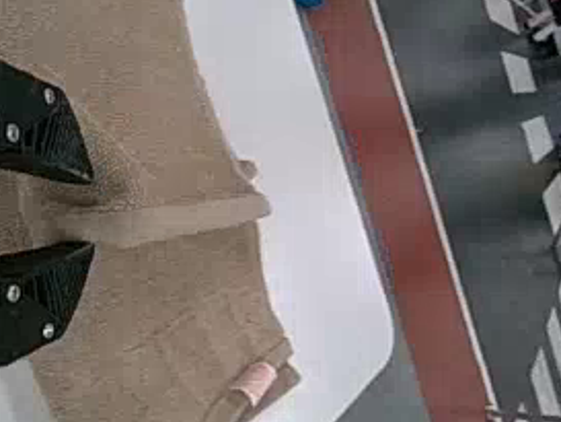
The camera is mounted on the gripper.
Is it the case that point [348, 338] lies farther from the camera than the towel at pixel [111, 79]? yes
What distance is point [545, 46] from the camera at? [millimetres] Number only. 9481
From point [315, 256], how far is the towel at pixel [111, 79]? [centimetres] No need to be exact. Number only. 23
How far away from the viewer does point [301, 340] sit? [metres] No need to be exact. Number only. 0.37
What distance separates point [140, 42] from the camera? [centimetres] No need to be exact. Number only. 28
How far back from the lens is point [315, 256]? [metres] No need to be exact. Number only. 0.41
